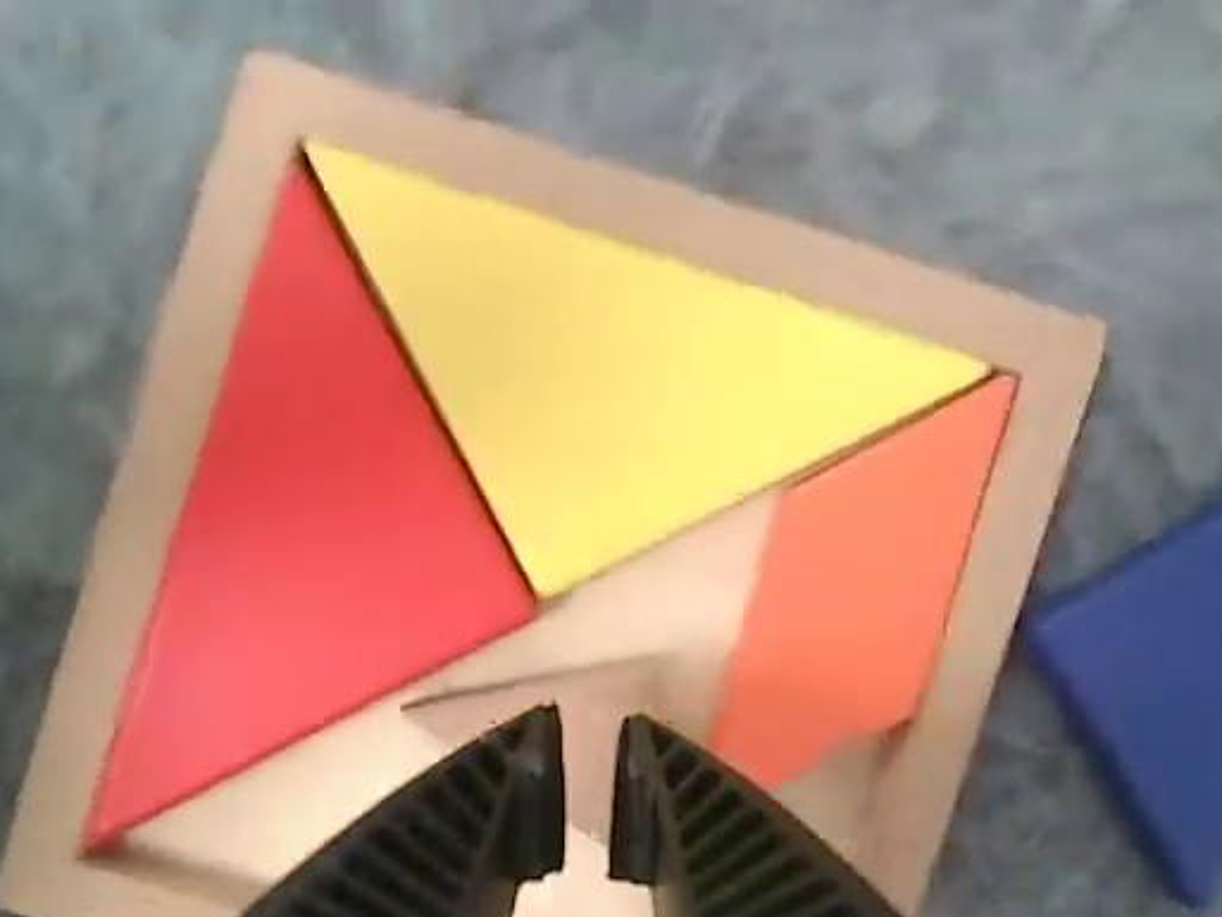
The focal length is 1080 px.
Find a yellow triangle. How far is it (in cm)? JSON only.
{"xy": [620, 391], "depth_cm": 14.7}
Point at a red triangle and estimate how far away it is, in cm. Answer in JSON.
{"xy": [339, 560], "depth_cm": 14.9}
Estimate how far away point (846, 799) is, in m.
0.16
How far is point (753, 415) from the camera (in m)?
0.15
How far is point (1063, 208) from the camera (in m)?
0.16
